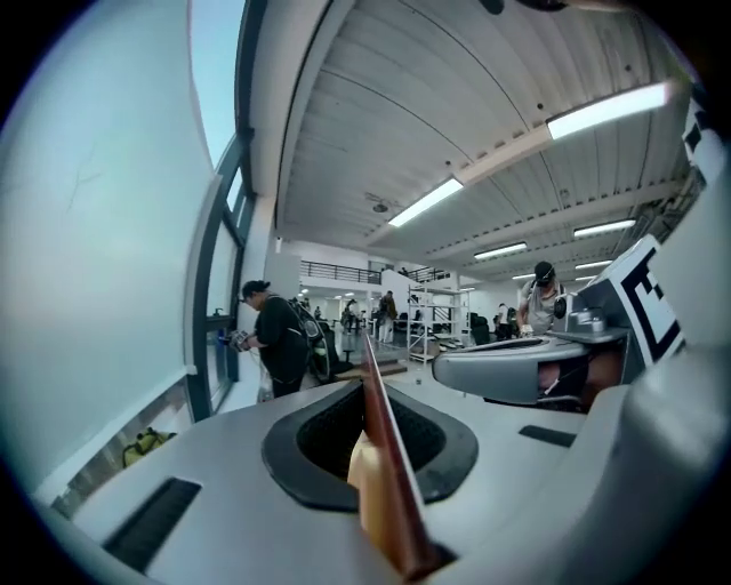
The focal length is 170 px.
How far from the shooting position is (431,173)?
1765 mm

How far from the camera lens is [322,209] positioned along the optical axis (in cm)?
269.3

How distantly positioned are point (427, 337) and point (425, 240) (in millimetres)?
2248

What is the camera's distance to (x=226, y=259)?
1.313m

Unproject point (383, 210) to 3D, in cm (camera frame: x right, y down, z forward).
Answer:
(24.7, -114.2, 208.5)

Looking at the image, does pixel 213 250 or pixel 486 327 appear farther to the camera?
pixel 486 327

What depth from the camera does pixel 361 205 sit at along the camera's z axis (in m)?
2.560

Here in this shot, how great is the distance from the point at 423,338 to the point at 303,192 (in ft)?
13.531

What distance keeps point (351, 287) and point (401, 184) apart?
3.860 metres

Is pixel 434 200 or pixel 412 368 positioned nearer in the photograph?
pixel 434 200

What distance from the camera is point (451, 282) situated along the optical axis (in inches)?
190.22

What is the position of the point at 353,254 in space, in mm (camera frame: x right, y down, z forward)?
(-363, -1525, 5782)

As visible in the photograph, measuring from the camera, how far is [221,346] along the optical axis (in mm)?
1419

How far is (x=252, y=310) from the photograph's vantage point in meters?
1.670

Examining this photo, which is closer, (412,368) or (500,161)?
(500,161)

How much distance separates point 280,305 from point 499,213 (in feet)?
11.346

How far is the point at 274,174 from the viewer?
1485 mm
